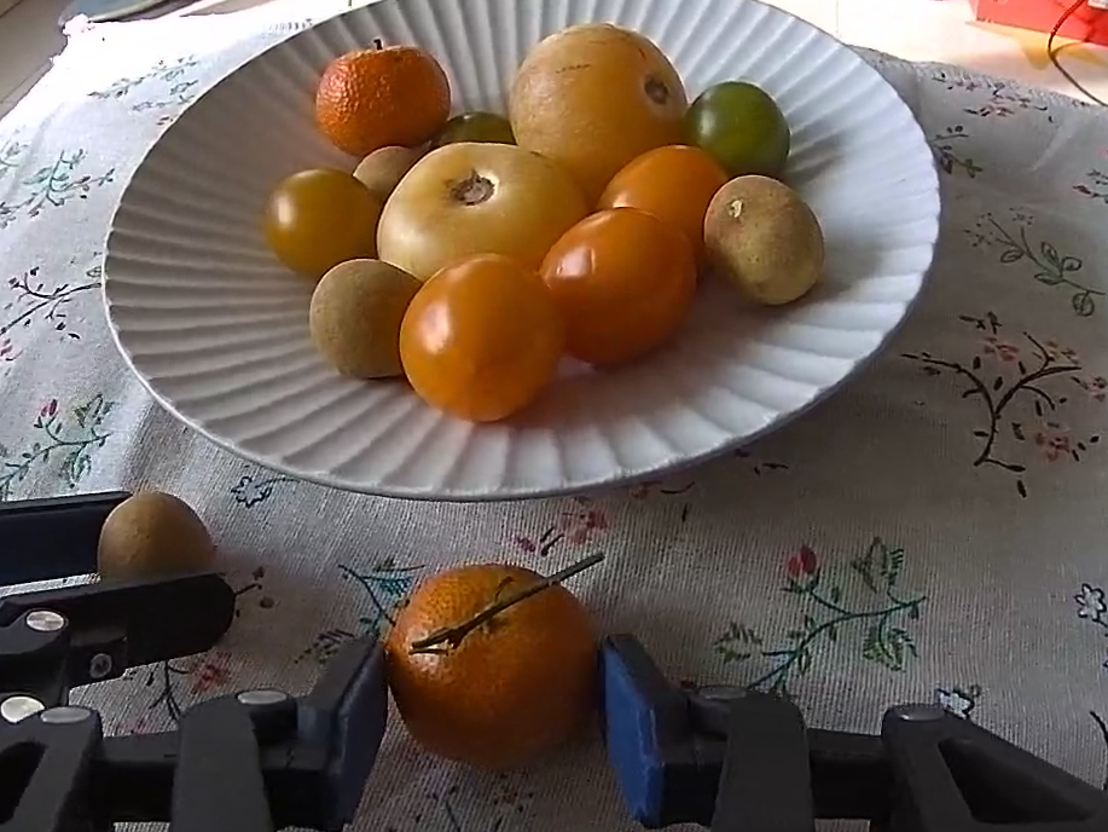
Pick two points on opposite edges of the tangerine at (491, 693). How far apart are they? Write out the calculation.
Real span ≈ 3.1 cm
Opposite edges: (491, 565), (491, 768)
Span in the image = 768 - 565 = 203 px
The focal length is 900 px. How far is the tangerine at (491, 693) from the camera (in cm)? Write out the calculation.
Depth = focal length · real span / span in the image = 900 · 3.1 / 203 = 13.7 cm
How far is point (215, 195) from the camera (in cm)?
23.2
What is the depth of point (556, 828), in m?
0.146
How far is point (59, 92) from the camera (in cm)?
35.7
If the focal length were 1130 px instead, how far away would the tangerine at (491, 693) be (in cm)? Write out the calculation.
Depth = focal length · real span / span in the image = 1130 · 3.1 / 203 = 17.3 cm
